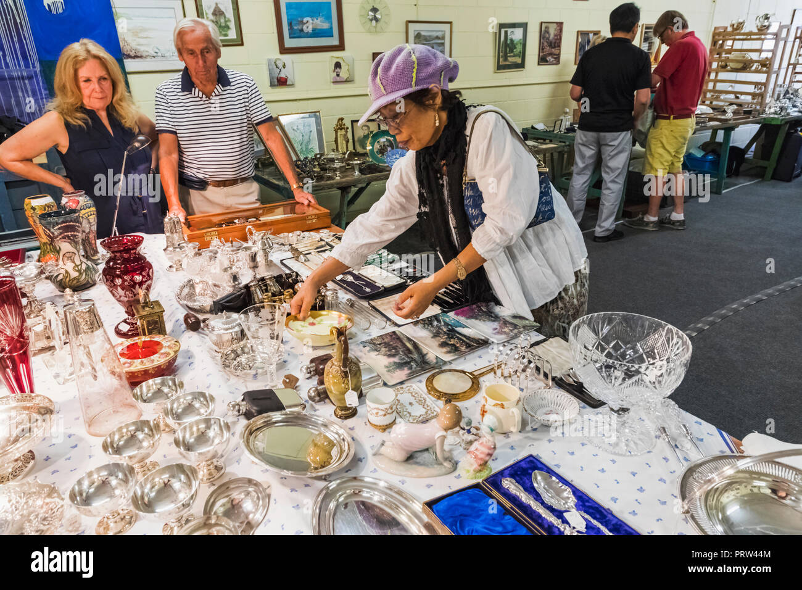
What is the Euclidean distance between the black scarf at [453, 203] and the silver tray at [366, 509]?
About 85 cm, straight-line.
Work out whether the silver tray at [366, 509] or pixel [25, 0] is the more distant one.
Pixel [25, 0], it's more distant.
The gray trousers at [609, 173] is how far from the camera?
Around 410 cm.
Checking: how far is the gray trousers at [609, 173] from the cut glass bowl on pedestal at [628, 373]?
I'd say 327 cm.
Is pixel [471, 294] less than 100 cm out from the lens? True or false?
false
